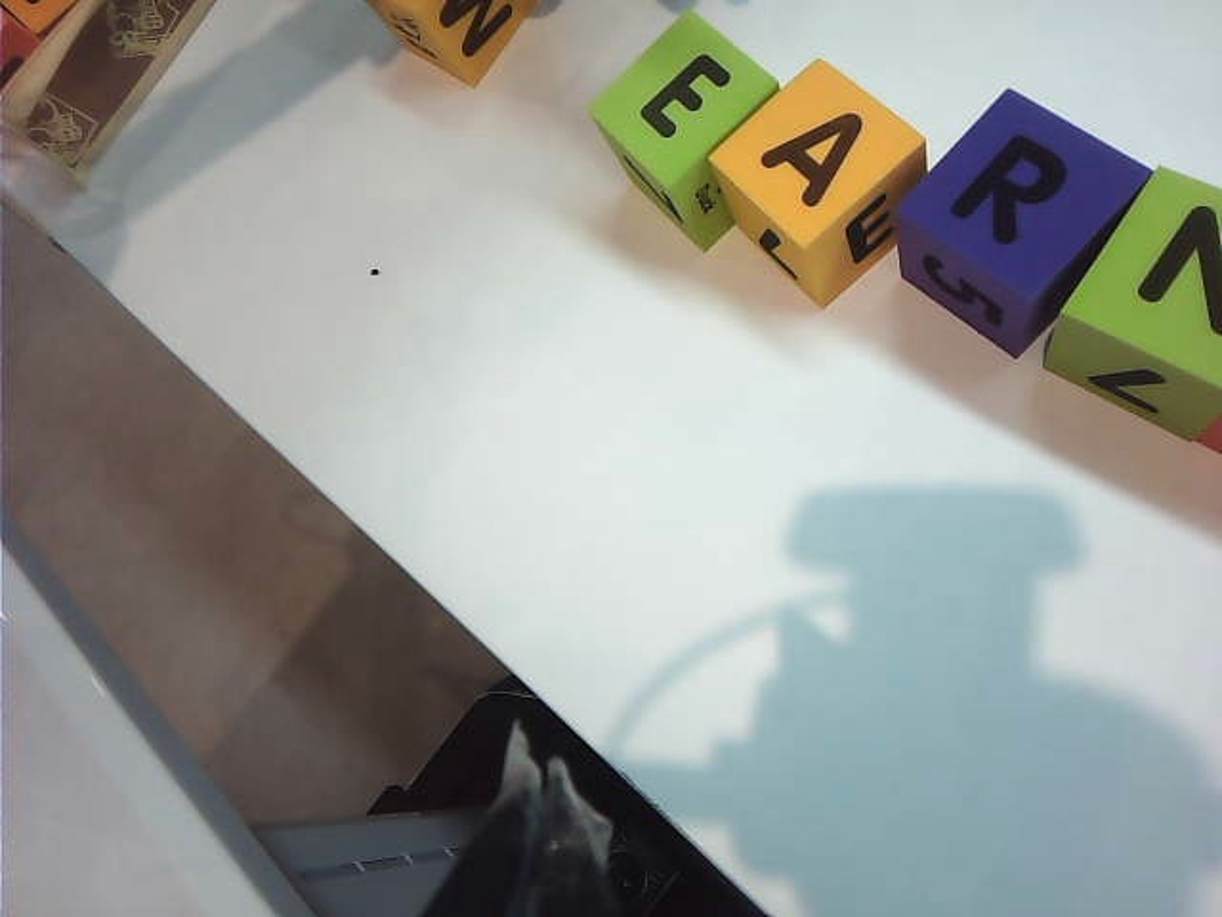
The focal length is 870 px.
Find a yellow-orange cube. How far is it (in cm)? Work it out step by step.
Pixel: (816, 170)
Opposite edges: (759, 110), (893, 243)
Size in pixels = √((893 − 759)² + (243 − 110)²) = 189 px
Actual size ≈ 6.7 cm
Distance from the camera = focal length × actual size / size in pixels = 870 × 6.7 / 189 = 30.8 cm
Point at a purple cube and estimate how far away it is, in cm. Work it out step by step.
Pixel: (1003, 228)
Opposite edges: (938, 166), (1087, 266)
Size in pixels = √((1087 − 938)² + (266 − 166)²) = 179 px
Actual size ≈ 5.3 cm
Distance from the camera = focal length × actual size / size in pixels = 870 × 5.3 / 179 = 25.8 cm
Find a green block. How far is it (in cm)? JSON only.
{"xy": [694, 86], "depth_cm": 30.5}
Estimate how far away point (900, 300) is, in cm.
31.4
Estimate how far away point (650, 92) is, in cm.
31.1
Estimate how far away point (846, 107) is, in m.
0.28
